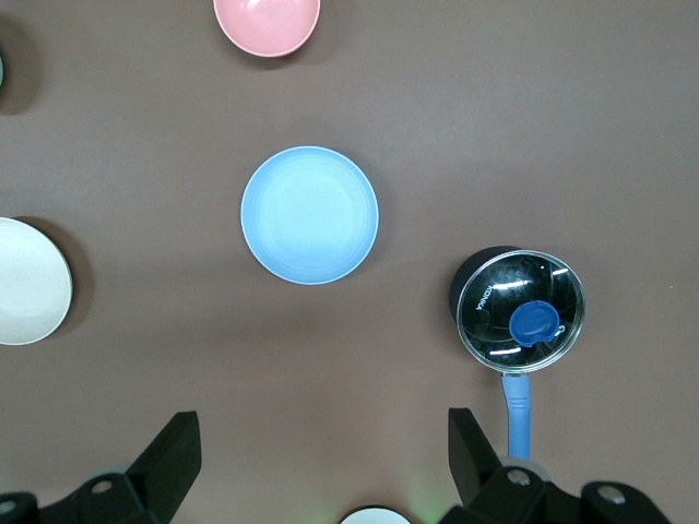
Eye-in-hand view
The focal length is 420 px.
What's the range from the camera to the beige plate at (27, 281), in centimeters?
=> Approximately 62.9 centimeters.
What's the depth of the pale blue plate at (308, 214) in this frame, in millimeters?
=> Approximately 625 millimeters.
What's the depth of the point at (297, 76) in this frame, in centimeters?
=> Approximately 59.3 centimeters.
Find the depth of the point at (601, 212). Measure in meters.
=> Approximately 0.615 meters.
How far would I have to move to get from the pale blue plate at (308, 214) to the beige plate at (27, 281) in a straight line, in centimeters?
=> Approximately 43.5 centimeters.
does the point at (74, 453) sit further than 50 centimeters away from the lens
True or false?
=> True.
